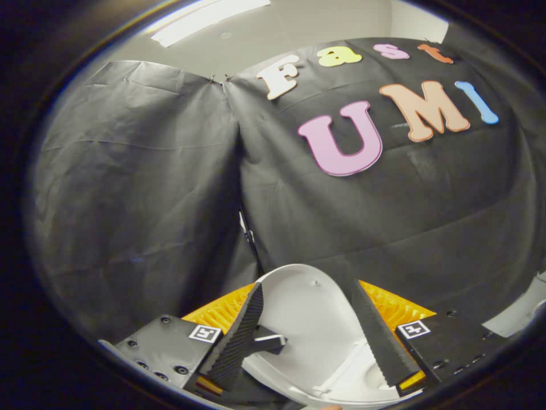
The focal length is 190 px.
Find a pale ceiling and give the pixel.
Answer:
(305, 28)

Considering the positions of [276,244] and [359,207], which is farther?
[276,244]

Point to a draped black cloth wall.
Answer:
[129,188]

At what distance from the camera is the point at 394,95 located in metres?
0.491

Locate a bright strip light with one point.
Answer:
(209,20)

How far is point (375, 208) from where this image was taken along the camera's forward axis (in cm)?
58.0

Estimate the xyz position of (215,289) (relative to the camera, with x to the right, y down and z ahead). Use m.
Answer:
(-0.215, 0.330, 0.572)

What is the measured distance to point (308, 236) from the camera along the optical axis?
2.270ft

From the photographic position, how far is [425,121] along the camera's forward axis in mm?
447

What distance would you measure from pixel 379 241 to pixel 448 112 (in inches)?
26.56

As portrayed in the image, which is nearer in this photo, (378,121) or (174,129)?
(378,121)

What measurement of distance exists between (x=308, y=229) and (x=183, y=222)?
17.75 inches

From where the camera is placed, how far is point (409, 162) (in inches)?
20.07

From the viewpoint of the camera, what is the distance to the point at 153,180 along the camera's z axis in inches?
20.71

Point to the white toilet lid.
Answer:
(305, 310)

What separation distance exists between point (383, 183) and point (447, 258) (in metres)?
0.415

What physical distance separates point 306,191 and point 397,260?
461 mm

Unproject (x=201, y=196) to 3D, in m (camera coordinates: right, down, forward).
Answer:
(-0.252, -0.037, 0.620)

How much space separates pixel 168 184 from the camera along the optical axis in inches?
21.94

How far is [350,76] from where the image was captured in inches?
22.82

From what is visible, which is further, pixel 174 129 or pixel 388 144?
pixel 174 129
